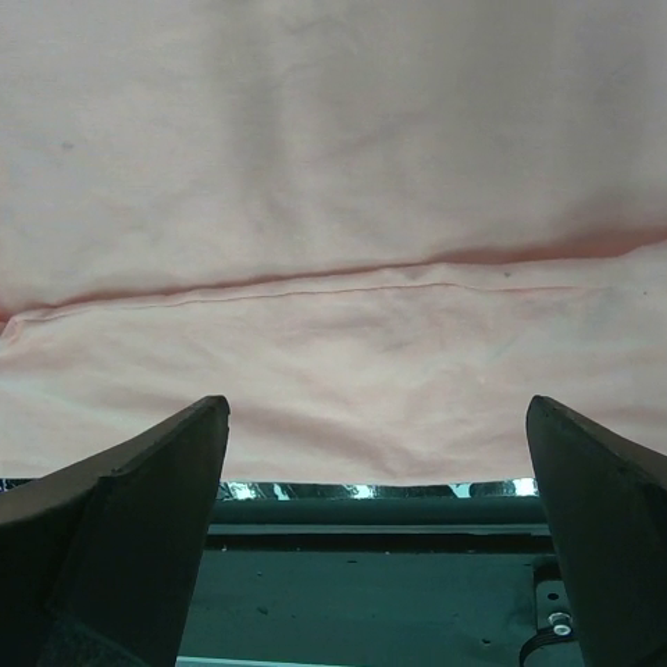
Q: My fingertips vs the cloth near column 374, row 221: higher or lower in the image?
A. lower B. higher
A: A
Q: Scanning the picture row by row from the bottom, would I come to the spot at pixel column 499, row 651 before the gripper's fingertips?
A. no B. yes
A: B
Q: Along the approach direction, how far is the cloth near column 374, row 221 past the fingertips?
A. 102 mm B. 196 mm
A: A
